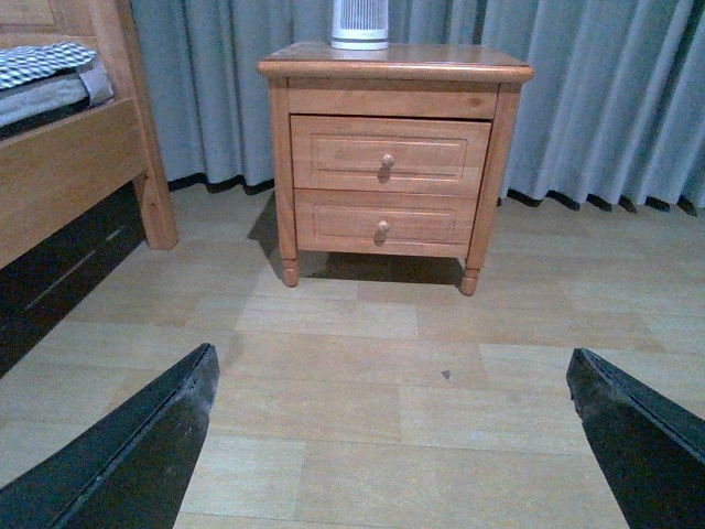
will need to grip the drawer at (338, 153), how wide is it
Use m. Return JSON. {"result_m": 0.130}
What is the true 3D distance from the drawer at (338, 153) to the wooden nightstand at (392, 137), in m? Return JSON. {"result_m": 0.104}
